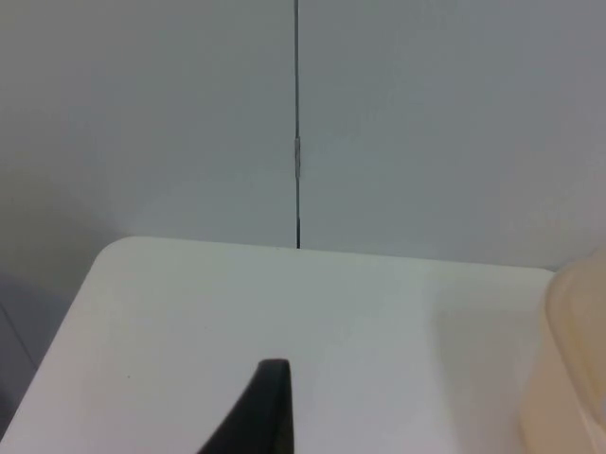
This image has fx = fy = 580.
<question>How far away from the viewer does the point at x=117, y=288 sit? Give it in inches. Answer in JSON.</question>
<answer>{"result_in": 23.6}</answer>
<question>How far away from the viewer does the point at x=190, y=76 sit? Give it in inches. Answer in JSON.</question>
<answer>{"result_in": 19.3}</answer>
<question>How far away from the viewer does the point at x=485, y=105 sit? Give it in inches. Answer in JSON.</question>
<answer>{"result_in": 19.2}</answer>
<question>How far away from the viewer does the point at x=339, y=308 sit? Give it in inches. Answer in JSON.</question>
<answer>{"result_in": 22.9}</answer>
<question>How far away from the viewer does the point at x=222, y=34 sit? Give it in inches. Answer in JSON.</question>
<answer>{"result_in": 18.1}</answer>
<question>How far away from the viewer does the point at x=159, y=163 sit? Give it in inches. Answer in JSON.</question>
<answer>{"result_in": 22.3}</answer>
